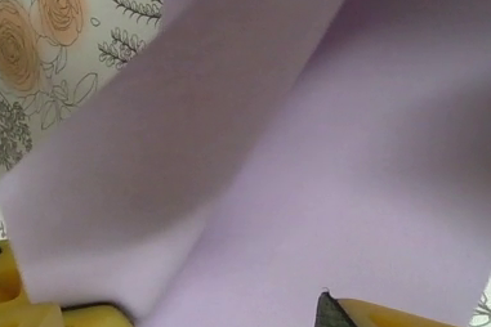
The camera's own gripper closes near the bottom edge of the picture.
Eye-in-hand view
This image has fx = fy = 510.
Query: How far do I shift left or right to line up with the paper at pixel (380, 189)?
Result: 1.7 inches right.
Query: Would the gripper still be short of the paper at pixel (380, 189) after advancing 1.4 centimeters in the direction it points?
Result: Yes.
